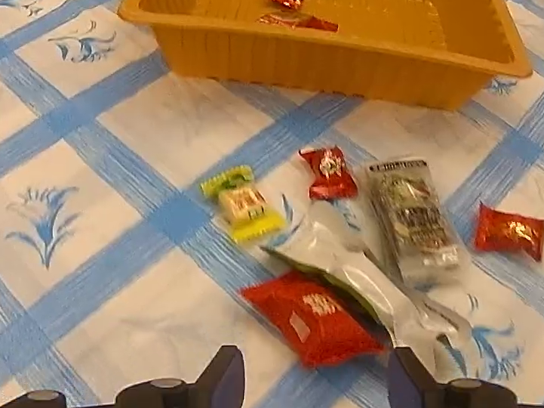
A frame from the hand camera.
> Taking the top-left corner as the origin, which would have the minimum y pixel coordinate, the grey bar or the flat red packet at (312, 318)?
the grey bar
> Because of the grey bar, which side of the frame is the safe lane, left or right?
left
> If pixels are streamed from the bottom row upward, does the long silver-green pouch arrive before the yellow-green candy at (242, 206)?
yes
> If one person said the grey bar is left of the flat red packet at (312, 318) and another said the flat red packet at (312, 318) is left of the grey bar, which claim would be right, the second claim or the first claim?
the second claim
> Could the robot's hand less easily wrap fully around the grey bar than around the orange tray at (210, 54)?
no
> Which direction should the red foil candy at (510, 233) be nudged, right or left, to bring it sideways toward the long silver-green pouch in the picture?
left
